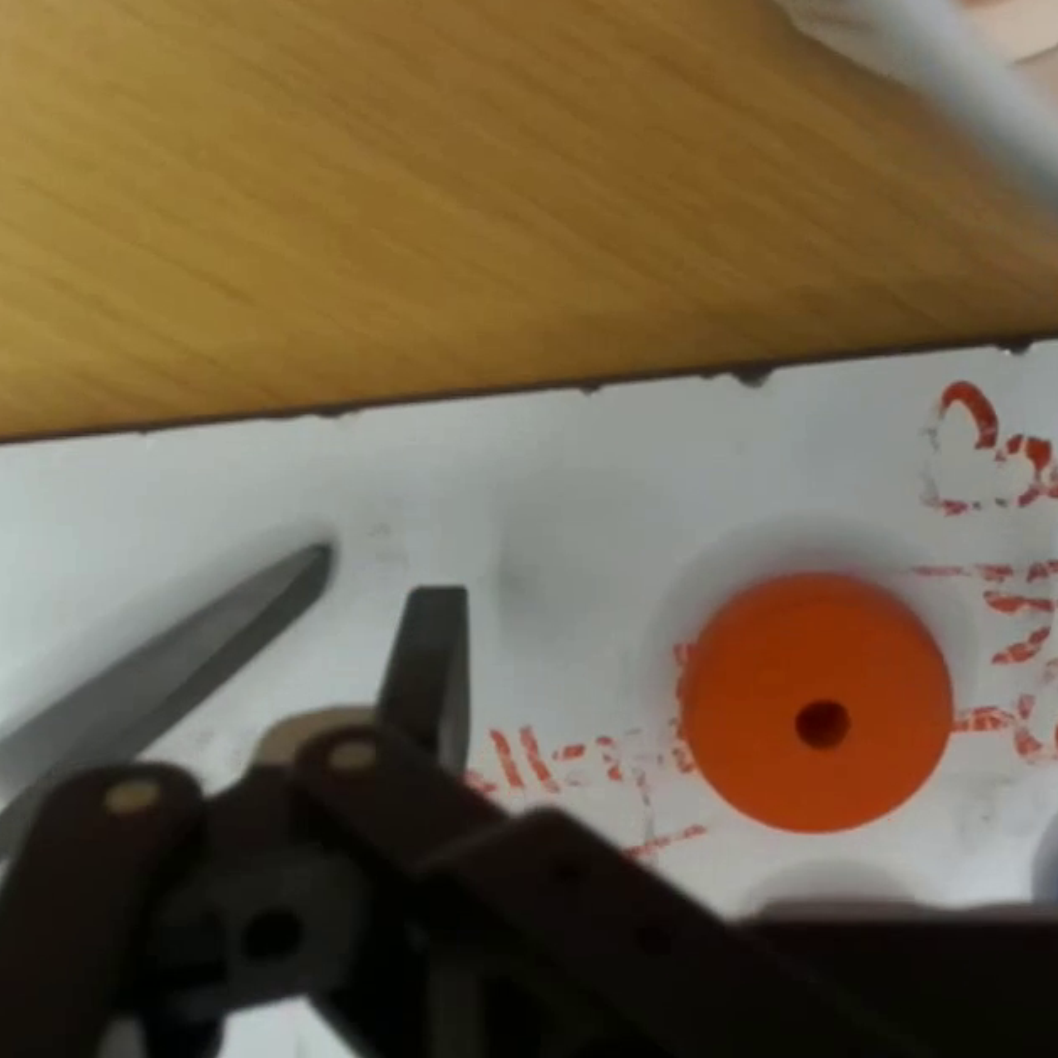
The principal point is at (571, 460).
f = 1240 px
Locate the orange disc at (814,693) in 3D relative to the camera. Output x, y, z in inches, where the axes are x right, y down, z forward.
Answer: (1.3, 1.2, 6.6)
